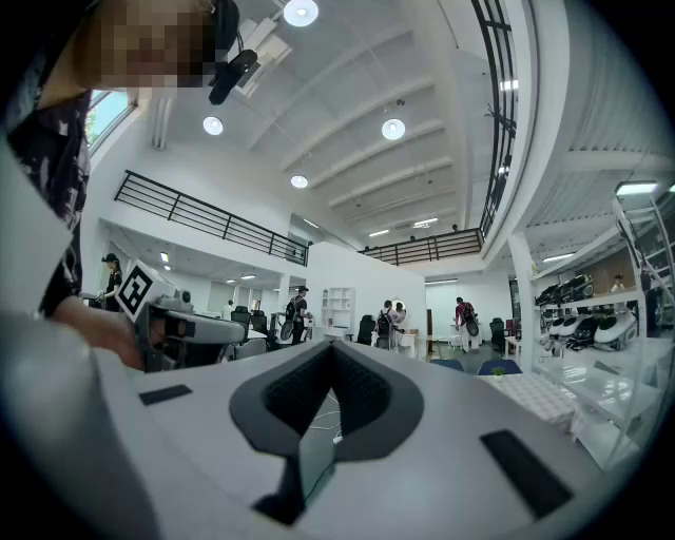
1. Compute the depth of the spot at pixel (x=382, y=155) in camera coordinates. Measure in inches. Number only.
183.5
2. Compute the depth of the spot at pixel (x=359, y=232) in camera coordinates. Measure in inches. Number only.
323.7
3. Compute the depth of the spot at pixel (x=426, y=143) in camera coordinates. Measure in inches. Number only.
155.3
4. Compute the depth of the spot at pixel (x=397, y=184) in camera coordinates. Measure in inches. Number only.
220.5
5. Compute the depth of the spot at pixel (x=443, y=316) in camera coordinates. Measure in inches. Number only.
194.4
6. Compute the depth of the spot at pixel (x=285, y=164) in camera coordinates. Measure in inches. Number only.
194.9
